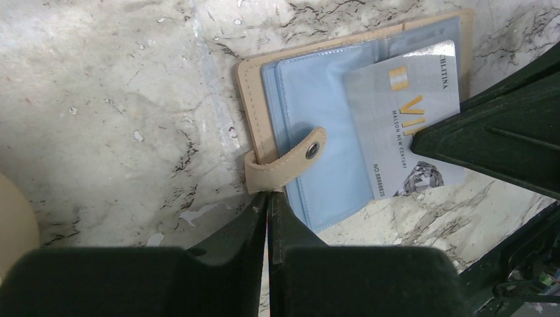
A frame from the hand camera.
Input: How far from pixel column 30, row 167 is pixel column 238, row 40? I need it in centimetres. A rough figure will do. Say it as you would aloud.
Output: nine centimetres
Input: Give me the depth of pixel column 30, row 167. I need it in centimetres. A rough figure will do. Say it as you would aloud.
Output: ten centimetres
Input: What is the distance between pixel column 535, row 154 and pixel column 286, row 14, measured point to point? I need it in centimetres. A rough figure will do. Say it as you would aloud.
Output: fourteen centimetres
Input: Pick the nearer of pixel column 534, row 258 and pixel column 286, row 14.
Output: pixel column 286, row 14
Input: Kindly provide the distance between pixel column 394, row 99 and pixel column 534, row 258. I need it in centimetres. A rough figure will do. Say it as you would aloud.
Output: thirty-two centimetres
